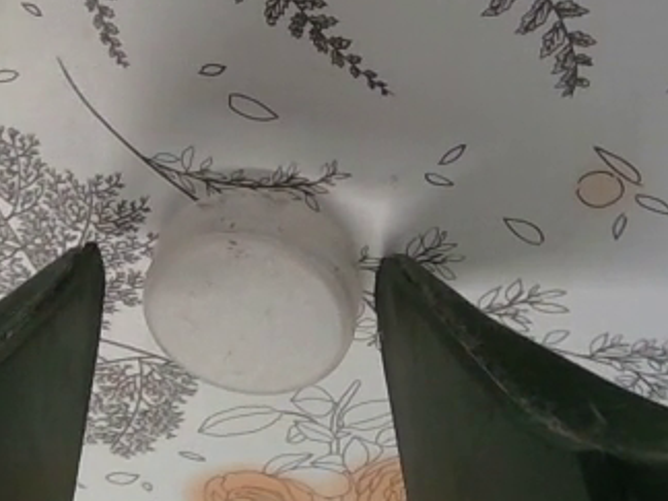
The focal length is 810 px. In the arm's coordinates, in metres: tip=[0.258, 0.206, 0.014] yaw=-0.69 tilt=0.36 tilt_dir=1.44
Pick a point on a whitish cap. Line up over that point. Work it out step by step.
Whitish cap: pixel (250, 302)
Going straight down, the gripper lands at: (237, 265)
Error right in the image ≈ 0.004 m
Error up in the image ≈ -0.005 m
Image right, in the arm's axes = (cos(yaw), sin(yaw)) = (cos(-0.69), sin(-0.69)) = (0.771, -0.637)
Image up, in the arm's axes = (-sin(yaw), cos(yaw)) = (0.637, 0.771)
Move = error right × image right + error up × image up = 0.004 × (0.771, -0.637) + (-0.005) × (0.637, 0.771) = (0.000, -0.006) m
Target = tip + move = (0.258, 0.206) + (0.000, -0.006) = (0.258, 0.200) m
Distance to move = √(0.000² + (-0.006)²) = 0.006 m
Lined up before moving (within 0.02 m)? 0.006 < 0.02, so yes
